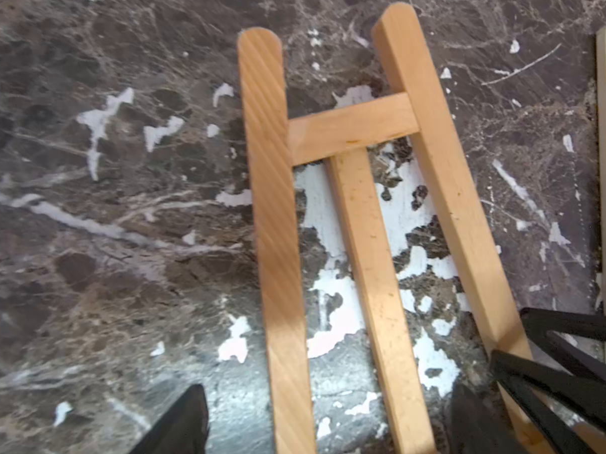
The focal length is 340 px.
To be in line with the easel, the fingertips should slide 0.1 in to the right.
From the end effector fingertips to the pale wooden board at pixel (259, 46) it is 5.1 in.
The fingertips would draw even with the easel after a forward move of 3.4 in.
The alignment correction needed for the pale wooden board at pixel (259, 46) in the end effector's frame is 1.1 in to the left and 3.2 in up.
